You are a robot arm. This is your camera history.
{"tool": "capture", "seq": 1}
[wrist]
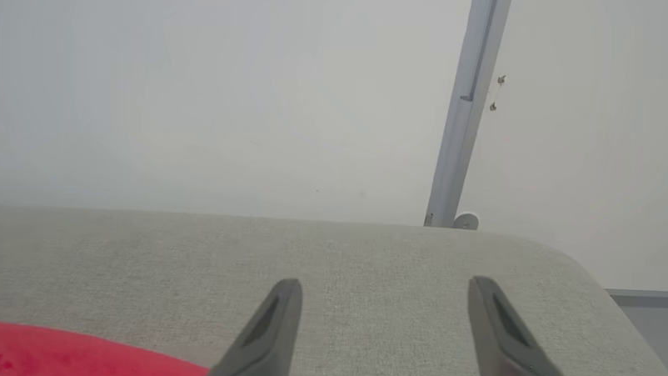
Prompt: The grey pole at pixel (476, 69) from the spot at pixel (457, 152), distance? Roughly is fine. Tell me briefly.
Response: It comes to 126 mm.

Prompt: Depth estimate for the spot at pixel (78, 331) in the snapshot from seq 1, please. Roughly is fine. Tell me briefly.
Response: Somewhere near 275 mm.

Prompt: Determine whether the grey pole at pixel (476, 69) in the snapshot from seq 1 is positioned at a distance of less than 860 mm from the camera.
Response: Yep

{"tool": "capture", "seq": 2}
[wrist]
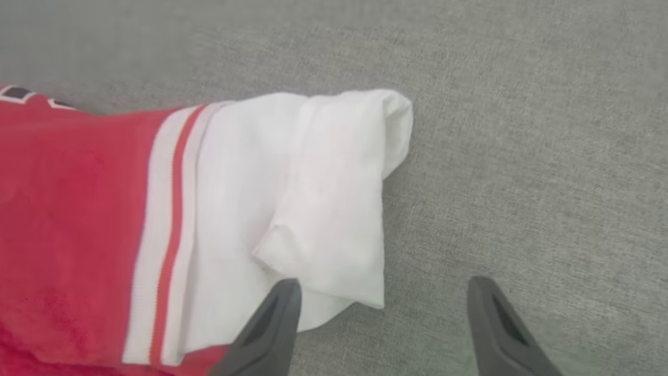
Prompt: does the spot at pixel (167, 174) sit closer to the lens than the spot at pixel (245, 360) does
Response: Nope

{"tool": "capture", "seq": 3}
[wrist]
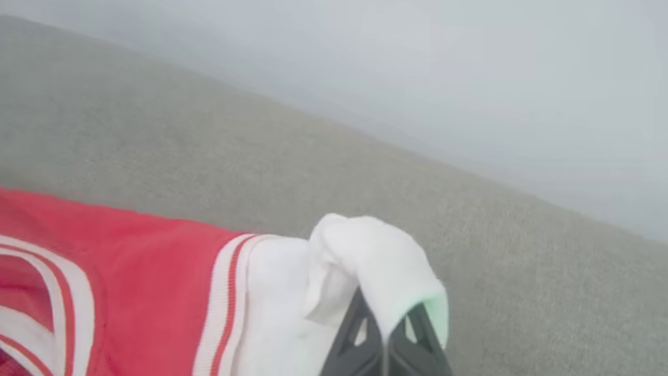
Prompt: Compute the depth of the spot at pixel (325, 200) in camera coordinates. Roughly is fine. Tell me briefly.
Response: It's 345 mm away.

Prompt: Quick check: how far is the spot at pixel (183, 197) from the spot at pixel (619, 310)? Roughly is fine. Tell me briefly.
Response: 351 mm

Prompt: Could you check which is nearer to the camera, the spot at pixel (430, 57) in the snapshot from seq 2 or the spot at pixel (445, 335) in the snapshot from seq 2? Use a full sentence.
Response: It looks like the spot at pixel (445, 335) in the snapshot from seq 2 is nearer.

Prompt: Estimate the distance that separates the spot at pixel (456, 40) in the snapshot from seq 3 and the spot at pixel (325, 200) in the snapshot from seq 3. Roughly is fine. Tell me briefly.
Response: Around 230 mm.

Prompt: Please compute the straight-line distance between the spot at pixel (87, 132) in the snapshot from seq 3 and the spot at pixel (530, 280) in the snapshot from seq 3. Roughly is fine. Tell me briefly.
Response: 412 mm

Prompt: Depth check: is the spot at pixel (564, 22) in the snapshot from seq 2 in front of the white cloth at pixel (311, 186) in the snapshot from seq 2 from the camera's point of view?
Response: Nope

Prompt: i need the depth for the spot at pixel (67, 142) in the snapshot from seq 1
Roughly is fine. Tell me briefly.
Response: Depth: 556 mm.

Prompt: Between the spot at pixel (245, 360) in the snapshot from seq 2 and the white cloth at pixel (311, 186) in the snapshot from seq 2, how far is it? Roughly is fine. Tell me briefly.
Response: The distance is about 68 mm.

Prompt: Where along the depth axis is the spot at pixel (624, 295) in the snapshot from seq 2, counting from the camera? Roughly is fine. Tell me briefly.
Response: About 147 mm.

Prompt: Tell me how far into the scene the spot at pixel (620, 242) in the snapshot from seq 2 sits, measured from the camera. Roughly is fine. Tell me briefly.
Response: Close to 156 mm.

